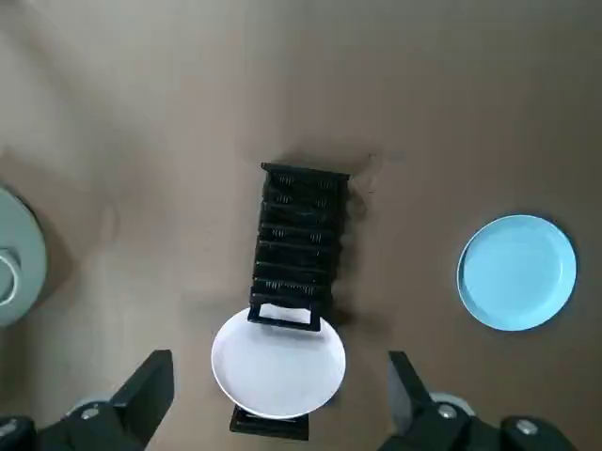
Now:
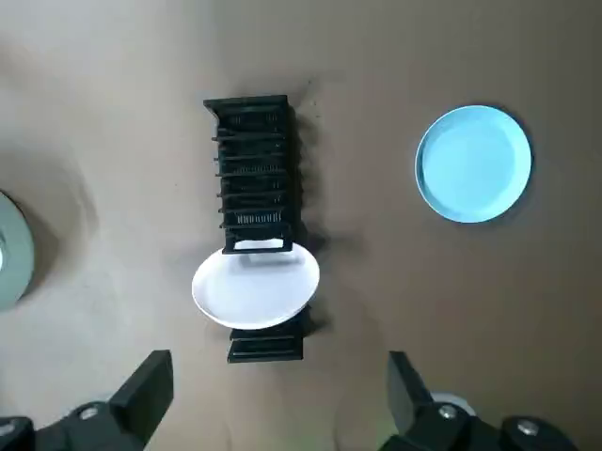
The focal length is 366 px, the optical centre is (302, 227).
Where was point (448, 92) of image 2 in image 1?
[506, 195]
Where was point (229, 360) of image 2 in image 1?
[232, 428]
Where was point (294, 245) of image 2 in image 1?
[322, 322]
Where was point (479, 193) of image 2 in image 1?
[515, 301]
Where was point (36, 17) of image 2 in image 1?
[101, 34]
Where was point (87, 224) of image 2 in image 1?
[107, 252]
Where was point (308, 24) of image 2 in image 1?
[380, 99]
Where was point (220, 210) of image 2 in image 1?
[251, 275]
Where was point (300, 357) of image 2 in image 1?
[305, 439]
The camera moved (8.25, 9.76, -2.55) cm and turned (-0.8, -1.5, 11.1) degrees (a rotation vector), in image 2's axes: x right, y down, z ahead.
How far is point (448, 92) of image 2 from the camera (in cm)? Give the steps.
Match in image 1: (506, 195)
Lens distortion: small
Without the rotation = (506, 195) rotated by (0.8, 1.5, -11.1) degrees = (508, 149)
Disparity in x = 508 - 448 = 60 px
Pixels from centre = 508 - 302 = 206 px
Depth = (focal length * move right - pixels from centre * move ahead) / disparity = (366 * 8.25 - 206 * (-2.55)) / 60 = (3019.5 - (-525.3)) / 60 = 3544.8 / 60 = 59.1 cm
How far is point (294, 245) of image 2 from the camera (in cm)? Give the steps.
Match in image 1: (322, 322)
Lens distortion: small
Without the rotation = (322, 322) rotated by (0.8, 1.5, -11.1) degrees = (349, 310)
Disparity in y = 310 - 245 = 65 px
Pixels from centre = 310 - 227 = 83 px
Depth = (focal length * move down - pixels from centre * move ahead) / disparity = (366 * 9.76 - 83 * (-2.55)) / 65 = (3572.16 - (-211.65)) / 65 = 3783.81 / 65 = 58.2 cm
